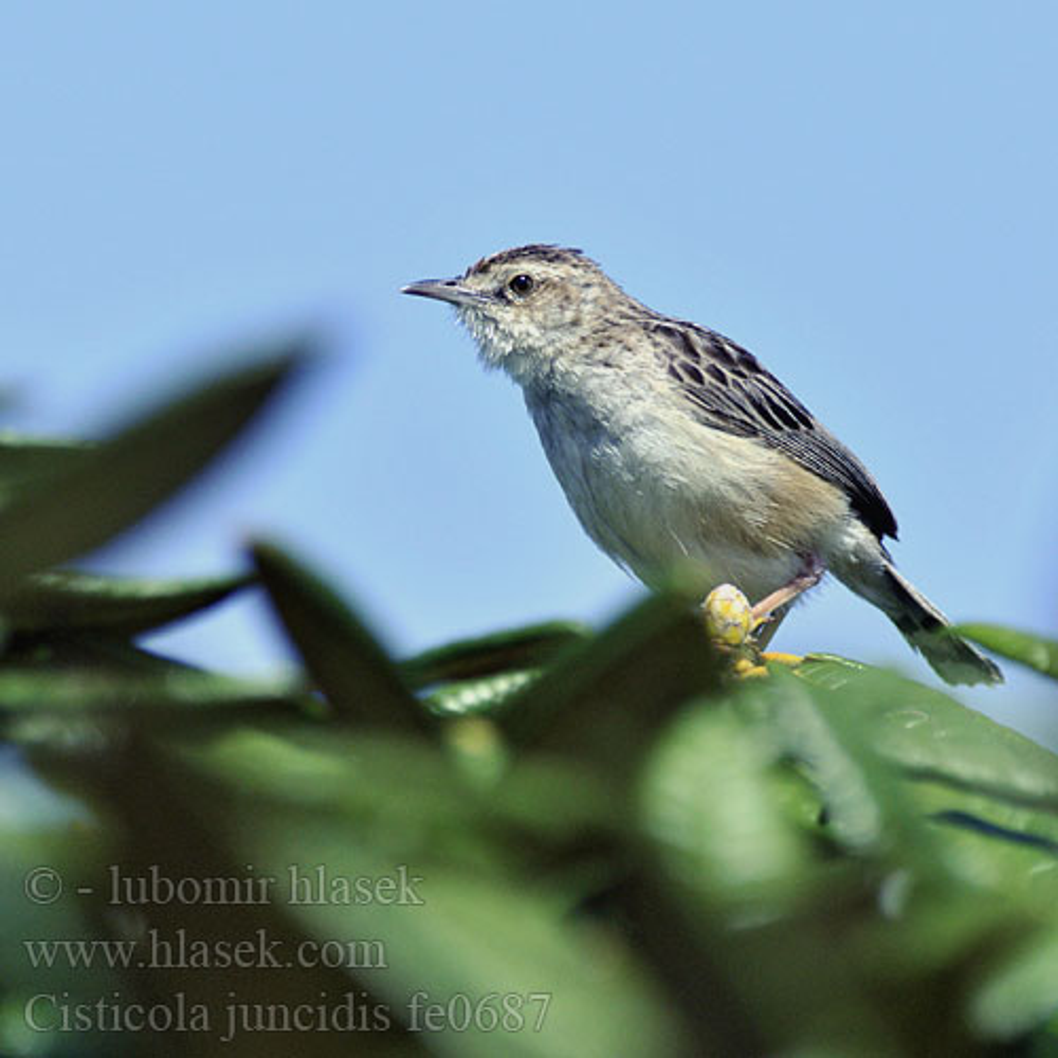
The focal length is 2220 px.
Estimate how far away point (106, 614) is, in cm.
13.1
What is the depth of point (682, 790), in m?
0.13
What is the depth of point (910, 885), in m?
0.13
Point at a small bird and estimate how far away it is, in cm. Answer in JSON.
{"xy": [688, 445], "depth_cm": 30.6}
